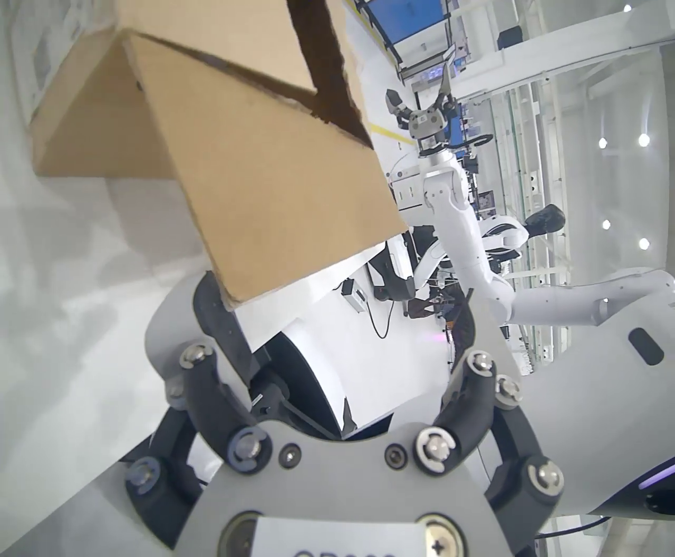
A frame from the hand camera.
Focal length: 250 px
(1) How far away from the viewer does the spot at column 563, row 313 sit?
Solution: 54 cm from the camera.
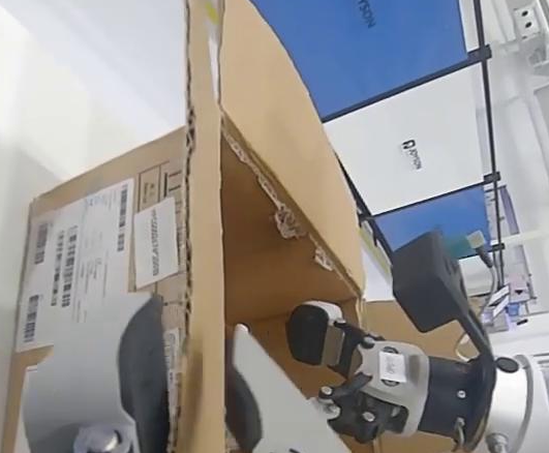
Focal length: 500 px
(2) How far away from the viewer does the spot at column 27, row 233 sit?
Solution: 34 cm from the camera.
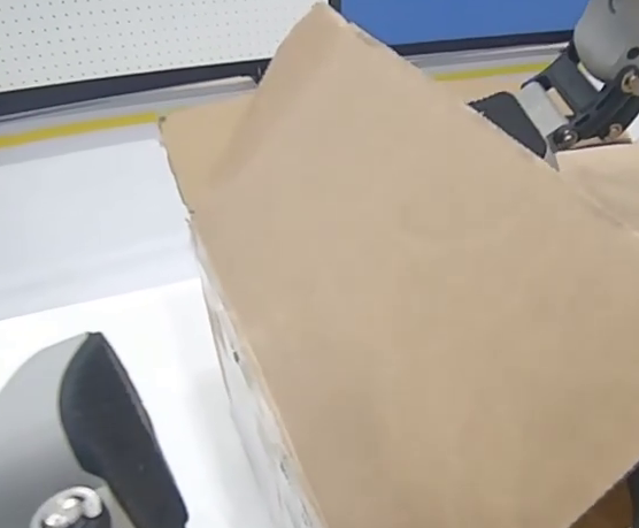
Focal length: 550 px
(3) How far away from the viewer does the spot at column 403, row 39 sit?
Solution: 258 cm from the camera.
